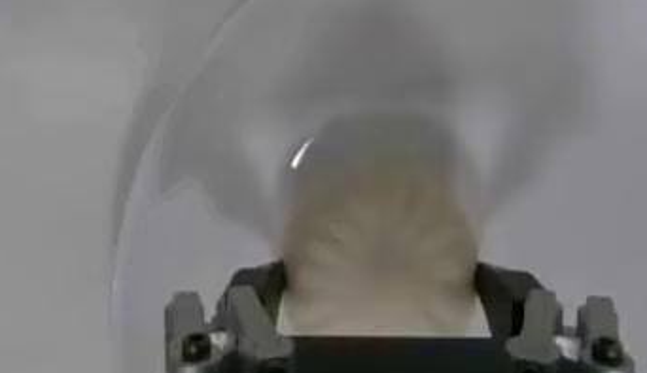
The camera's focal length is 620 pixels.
Question: Let me know the depth of the surface at (x=475, y=14). Report lengths in centimetres. Return JSON.
Answer: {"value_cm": 22.9}

Question: depth from camera for the surface at (x=434, y=124)
Report lengths in centimetres. Return JSON.
Answer: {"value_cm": 24.6}

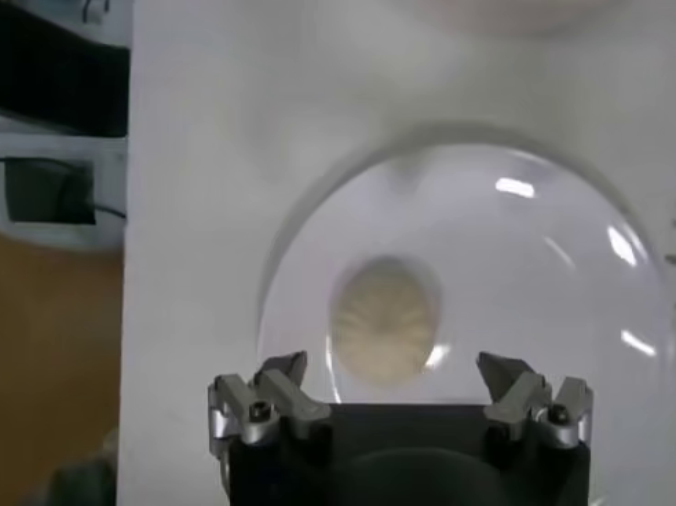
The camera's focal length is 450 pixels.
Question: Let me know the depth of the surface at (x=324, y=35). Report lengths in centimetres. Return JSON.
Answer: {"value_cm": 34.1}

Question: depth from camera for the surface at (x=640, y=79)
Report lengths in centimetres. Return JSON.
Answer: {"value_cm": 32.6}

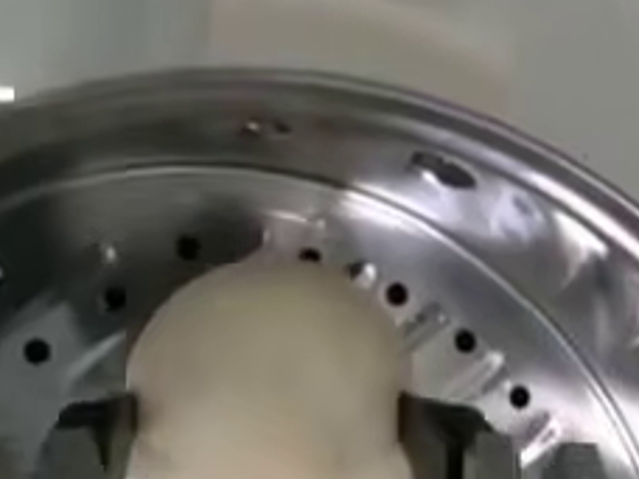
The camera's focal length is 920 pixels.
Question: Let me know the depth of the surface at (x=9, y=357). Report lengths in centimetres. Return JSON.
Answer: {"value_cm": 24.5}

Question: depth from camera for the surface at (x=225, y=250)
Report lengths in centimetres. Return JSON.
Answer: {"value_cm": 25.8}

